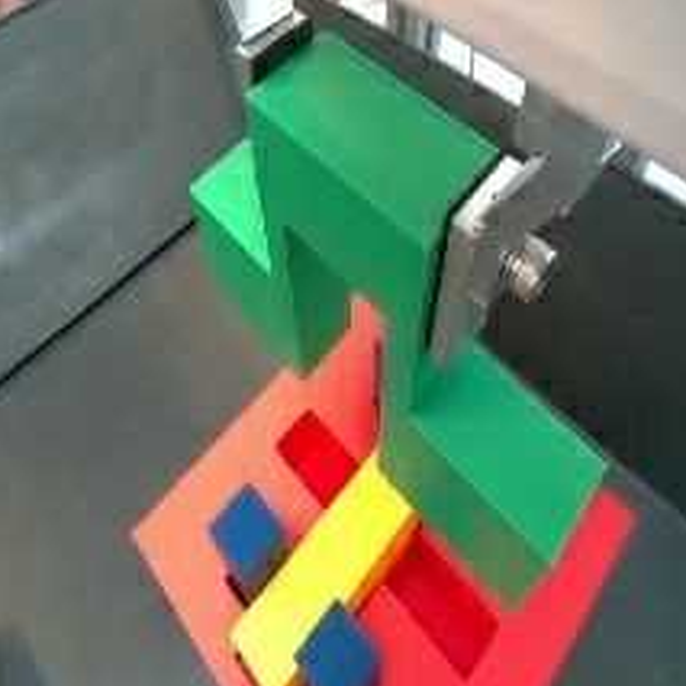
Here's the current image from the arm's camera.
<question>What's the camera's distance to point 227,481? Answer in a sentence.</question>
<answer>The camera depth at point 227,481 is 339 millimeters.</answer>
<question>Which of point 310,275 and point 639,314 is the camera farther from? Answer in a sentence.</question>
<answer>Checking point 310,275 against point 639,314, the farther from the camera turns out to be point 639,314.</answer>
<question>Of point 281,256 and point 149,381, which is a longer way from the camera? Answer in a sentence.</question>
<answer>Of point 281,256 and point 149,381, the one with the larger depth is point 149,381.</answer>
<question>How far is point 262,645 from me, looking through this camera? Answer in a sentence.</question>
<answer>The z-distance from the camera to point 262,645 is 261 millimeters.</answer>
